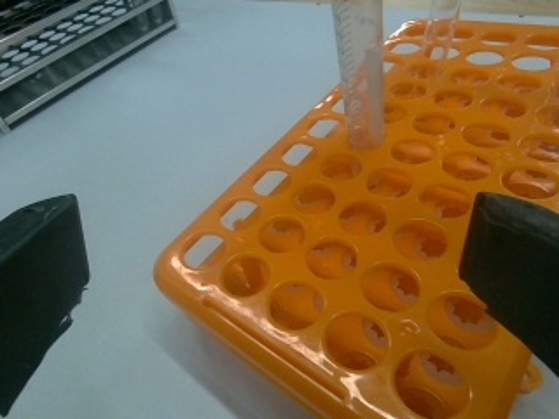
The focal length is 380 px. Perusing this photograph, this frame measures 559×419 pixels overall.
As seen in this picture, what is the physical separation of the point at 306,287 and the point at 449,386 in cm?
5.1

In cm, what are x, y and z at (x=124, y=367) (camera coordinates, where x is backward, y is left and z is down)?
(-17.3, 7.3, 7.5)

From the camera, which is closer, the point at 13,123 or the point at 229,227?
the point at 229,227

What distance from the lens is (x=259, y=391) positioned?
0.158m

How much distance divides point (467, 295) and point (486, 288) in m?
0.044

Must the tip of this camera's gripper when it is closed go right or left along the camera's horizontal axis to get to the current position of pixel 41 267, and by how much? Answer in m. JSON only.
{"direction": "left", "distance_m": 0.043}

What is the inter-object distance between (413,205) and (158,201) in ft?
0.541

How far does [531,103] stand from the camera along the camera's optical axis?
7.16 inches

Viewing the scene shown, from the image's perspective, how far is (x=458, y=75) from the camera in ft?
0.695

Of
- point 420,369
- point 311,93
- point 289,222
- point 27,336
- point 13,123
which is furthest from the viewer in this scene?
point 13,123

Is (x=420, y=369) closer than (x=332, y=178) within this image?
Yes

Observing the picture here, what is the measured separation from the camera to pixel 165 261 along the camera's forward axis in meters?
0.151

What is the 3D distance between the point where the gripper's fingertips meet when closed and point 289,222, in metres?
0.044

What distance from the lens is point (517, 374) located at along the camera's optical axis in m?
0.109

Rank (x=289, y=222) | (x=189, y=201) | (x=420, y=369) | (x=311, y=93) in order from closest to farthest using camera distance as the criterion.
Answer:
(x=420, y=369), (x=289, y=222), (x=189, y=201), (x=311, y=93)

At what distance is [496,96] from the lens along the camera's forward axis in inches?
7.46

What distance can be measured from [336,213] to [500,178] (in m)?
0.065

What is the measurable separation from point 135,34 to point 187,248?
0.375 meters

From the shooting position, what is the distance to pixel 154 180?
0.265m

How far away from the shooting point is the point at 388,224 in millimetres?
147

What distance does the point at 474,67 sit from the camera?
21.0 cm

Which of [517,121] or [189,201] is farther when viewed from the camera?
[189,201]

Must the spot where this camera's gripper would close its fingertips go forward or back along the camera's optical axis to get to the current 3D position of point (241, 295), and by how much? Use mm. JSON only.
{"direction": "forward", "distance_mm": 27}

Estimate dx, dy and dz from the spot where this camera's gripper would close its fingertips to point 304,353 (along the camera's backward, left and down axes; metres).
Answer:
(-0.005, -0.009, 0.038)

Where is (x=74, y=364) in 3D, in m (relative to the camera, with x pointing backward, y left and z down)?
(-0.177, 0.101, 0.076)

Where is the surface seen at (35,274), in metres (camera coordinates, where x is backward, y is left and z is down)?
(-0.065, 0.045, 0.012)

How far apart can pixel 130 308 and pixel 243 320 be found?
96mm
